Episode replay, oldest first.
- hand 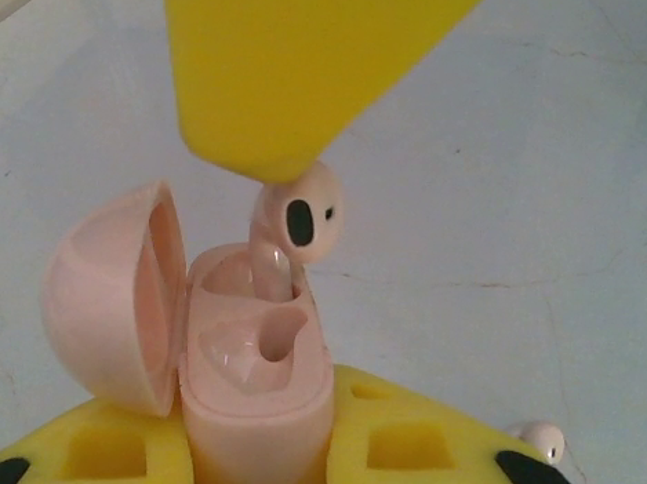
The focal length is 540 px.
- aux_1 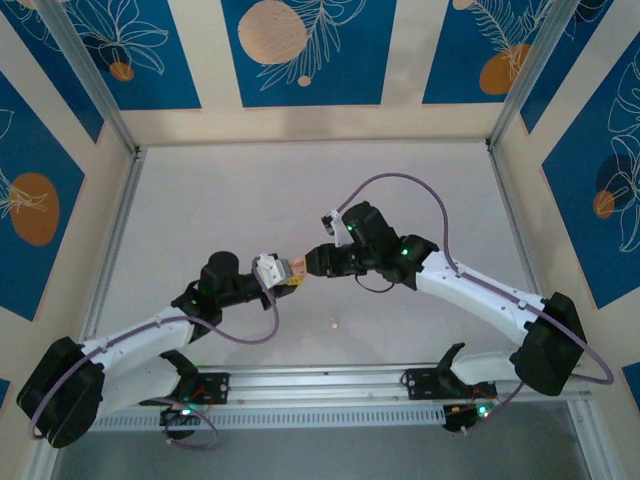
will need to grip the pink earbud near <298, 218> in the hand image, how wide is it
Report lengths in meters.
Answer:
0.012 meters
